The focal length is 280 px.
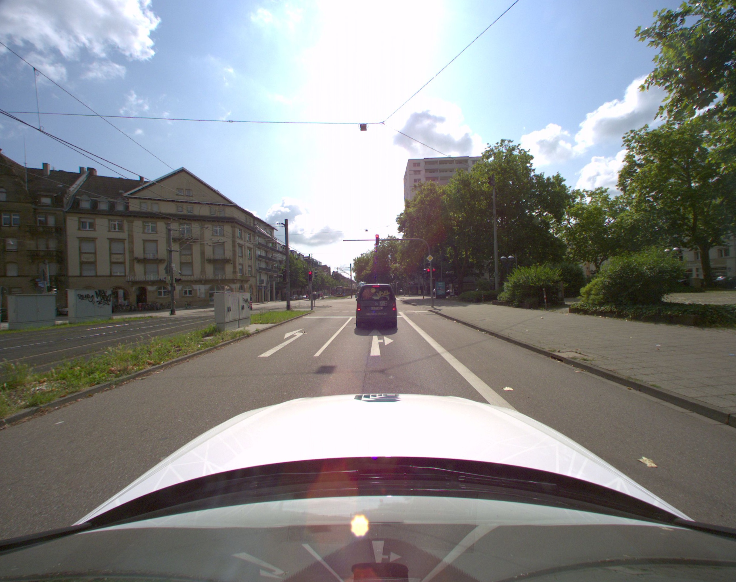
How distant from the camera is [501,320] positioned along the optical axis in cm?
1147

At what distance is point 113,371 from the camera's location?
17.2ft

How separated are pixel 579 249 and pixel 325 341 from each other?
214 ft

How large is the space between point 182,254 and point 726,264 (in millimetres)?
95048

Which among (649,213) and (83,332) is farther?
(649,213)

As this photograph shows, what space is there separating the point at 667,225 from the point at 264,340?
2219 inches

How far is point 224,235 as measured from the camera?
167 ft

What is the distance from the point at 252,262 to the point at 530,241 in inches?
2041

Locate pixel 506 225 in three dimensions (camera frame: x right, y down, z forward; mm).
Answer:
(17779, -8346, 36730)

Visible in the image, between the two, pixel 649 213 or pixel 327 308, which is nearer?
pixel 327 308

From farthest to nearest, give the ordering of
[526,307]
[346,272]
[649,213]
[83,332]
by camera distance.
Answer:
[346,272] → [649,213] → [526,307] → [83,332]

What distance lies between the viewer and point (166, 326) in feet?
43.9

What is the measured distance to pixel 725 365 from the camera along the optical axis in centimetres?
452

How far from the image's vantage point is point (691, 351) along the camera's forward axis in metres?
5.42

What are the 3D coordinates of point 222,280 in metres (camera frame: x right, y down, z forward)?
(-27.53, -1.52, 50.38)

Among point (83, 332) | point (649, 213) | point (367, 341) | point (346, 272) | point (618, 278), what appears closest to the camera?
point (367, 341)

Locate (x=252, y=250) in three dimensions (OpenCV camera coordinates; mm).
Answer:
(-25779, -8214, 58970)

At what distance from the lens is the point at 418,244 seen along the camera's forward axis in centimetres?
4004

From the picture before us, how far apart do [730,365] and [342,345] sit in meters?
7.42

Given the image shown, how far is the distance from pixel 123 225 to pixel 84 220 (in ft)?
15.9

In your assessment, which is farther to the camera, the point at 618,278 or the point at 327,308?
the point at 327,308

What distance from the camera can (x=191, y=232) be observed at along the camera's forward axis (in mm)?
48692

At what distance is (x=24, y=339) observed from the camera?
10.9 metres
